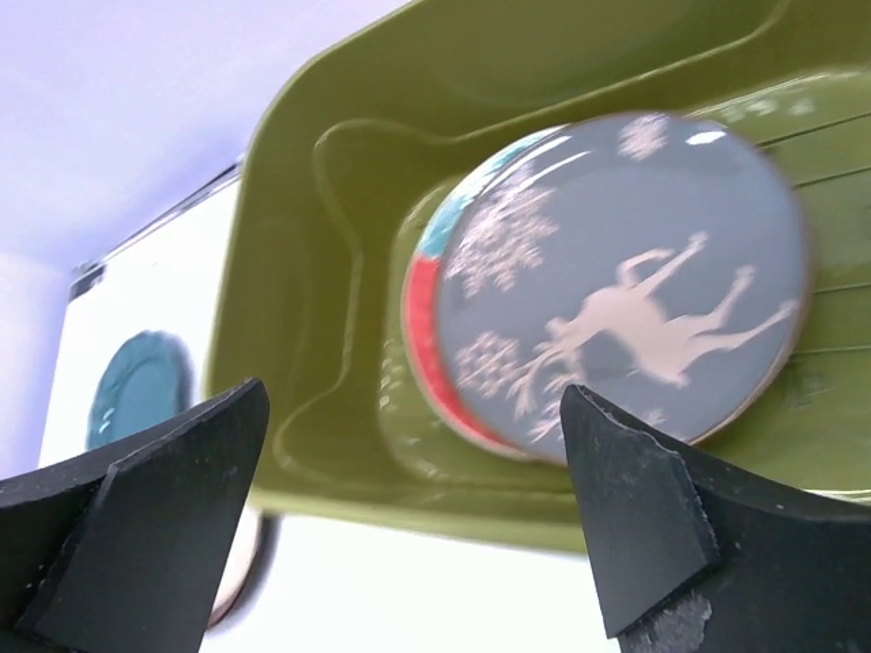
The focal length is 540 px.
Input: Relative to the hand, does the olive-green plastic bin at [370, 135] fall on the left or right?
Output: left
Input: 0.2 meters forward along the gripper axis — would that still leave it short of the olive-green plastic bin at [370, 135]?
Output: yes
